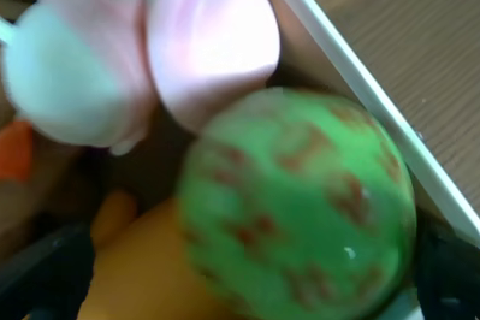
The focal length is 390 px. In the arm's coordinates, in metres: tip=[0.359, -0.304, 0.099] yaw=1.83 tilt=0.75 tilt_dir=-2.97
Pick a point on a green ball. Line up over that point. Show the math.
Green ball: pixel (298, 202)
Spot straight below the gripper: (243, 245)
Gap right in the image ≈ 0.011 m
Gap up in the image ≈ 0.011 m
Image right, in the arm's axes = (cos(yaw), sin(yaw)) = (cos(1.83), sin(1.83)) = (-0.256, 0.967)
Image up, in the arm's axes = (-sin(yaw), cos(yaw)) = (-0.967, -0.256)
Move = gap right × image right + gap up × image up = 0.011 × (-0.256, 0.967) + 0.011 × (-0.967, -0.256) = (-0.013, 0.008) m
New position = tip + move = (0.359, -0.304) + (-0.013, 0.008) = (0.346, -0.296) m
Distance to move = √((-0.013)² + 0.008²) = 0.015 m
Lined up already (within 0.02 m)? 0.015 < 0.02, so yes
